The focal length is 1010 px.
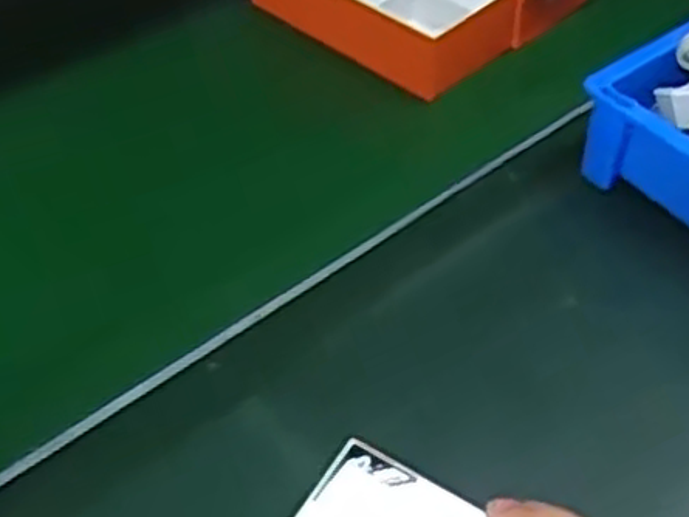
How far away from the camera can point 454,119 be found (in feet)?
2.889

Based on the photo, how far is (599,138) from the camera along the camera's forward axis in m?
0.616

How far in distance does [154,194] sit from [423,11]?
314 millimetres

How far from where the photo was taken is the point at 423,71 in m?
0.679

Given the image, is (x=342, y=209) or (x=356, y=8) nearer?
(x=356, y=8)

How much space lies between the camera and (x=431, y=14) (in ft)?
2.465

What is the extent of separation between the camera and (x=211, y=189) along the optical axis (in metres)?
0.923

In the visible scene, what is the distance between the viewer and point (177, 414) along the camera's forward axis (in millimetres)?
494

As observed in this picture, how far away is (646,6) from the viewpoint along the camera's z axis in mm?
869

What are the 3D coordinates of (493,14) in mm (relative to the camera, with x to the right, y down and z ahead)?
(106, -174, 709)

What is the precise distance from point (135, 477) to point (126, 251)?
1.416ft

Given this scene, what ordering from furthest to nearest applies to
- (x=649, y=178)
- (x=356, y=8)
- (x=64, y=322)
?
1. (x=64, y=322)
2. (x=356, y=8)
3. (x=649, y=178)

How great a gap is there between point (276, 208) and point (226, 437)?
1.401 feet

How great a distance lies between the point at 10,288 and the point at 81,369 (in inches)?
3.95

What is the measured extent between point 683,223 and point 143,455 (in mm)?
341

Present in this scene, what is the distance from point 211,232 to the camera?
89.8 cm

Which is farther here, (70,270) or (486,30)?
(70,270)

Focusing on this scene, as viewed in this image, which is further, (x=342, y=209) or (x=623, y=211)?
(x=342, y=209)

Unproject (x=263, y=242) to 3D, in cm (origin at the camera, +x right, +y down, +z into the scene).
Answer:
(-7.0, -1.5, 88.9)

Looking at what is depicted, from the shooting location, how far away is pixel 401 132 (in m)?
0.900

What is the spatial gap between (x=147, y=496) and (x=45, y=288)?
0.426m

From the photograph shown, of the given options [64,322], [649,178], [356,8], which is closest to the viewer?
[649,178]

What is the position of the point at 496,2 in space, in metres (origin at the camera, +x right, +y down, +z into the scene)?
(0.108, -0.183, 0.709)
